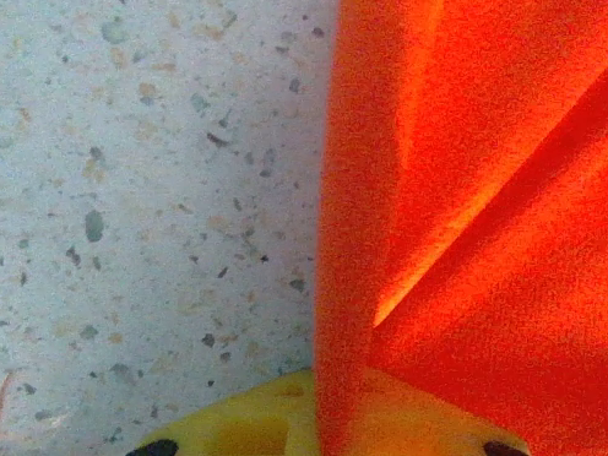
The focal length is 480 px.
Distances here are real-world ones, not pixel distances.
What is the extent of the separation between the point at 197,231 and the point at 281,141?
22mm

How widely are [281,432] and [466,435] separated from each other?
2.6cm

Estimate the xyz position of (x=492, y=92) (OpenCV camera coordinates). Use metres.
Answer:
(0.033, -0.024, 0.082)

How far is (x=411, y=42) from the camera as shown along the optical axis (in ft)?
0.25

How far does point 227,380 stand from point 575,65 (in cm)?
8.7

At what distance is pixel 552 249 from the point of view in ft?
0.29

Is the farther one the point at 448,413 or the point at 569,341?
the point at 569,341

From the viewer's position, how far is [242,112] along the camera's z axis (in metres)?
0.08

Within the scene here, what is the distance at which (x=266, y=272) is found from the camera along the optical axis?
0.09 meters

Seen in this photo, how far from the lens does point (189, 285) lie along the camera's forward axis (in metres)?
0.09

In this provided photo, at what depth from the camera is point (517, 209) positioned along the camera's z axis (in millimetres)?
86

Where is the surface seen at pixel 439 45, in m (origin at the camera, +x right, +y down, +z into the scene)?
(0.023, -0.031, 0.080)

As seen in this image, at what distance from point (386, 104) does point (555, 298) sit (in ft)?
0.16

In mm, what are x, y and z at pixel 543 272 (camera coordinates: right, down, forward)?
(45, 8, 88)

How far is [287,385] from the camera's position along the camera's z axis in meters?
0.08

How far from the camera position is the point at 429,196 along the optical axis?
0.273ft

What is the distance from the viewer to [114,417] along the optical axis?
0.303ft

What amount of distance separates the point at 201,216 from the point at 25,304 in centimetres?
3.5

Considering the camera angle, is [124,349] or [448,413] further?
[124,349]

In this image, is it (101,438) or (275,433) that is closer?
(275,433)

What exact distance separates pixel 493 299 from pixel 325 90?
0.05 meters
